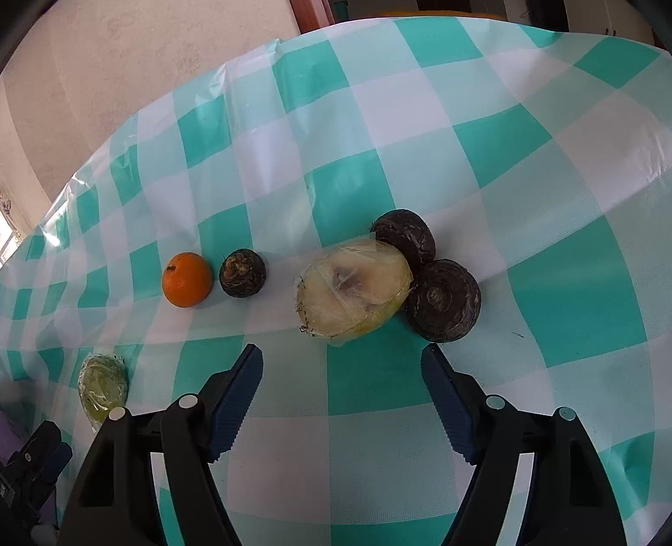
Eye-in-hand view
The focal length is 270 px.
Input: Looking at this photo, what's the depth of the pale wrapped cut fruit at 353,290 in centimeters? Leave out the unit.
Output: 13.1
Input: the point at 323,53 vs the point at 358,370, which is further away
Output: point at 323,53
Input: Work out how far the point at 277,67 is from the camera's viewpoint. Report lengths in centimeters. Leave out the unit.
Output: 17.2
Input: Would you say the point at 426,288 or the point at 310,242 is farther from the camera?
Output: point at 310,242
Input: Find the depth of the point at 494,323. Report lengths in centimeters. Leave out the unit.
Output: 11.5
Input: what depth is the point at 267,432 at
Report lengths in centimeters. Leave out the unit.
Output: 11.9
